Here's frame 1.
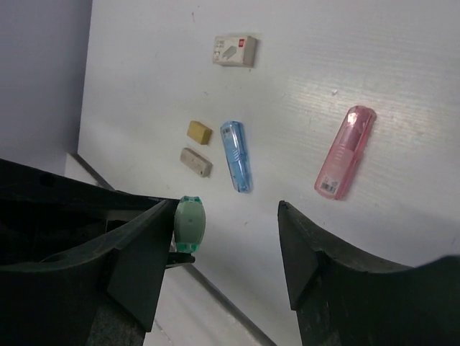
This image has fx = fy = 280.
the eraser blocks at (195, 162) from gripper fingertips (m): 0.238
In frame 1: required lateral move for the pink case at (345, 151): right
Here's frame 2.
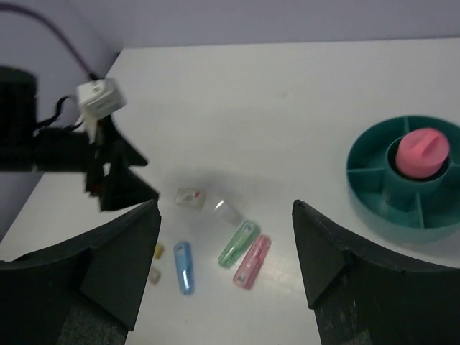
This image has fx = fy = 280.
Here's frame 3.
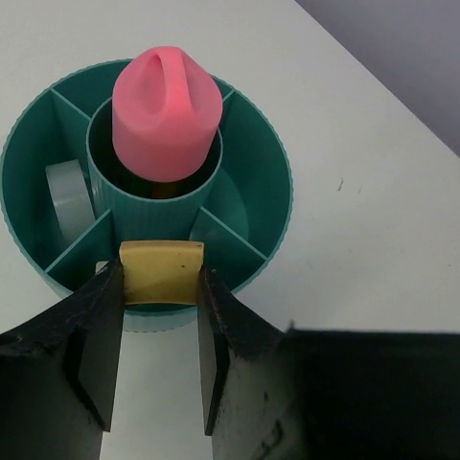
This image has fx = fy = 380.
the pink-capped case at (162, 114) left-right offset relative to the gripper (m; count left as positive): -0.001
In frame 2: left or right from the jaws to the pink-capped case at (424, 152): right
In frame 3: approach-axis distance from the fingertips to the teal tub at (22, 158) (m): 0.076
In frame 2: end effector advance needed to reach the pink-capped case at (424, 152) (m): 0.106
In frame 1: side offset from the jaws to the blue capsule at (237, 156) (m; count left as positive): -0.005
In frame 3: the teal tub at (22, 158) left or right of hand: left
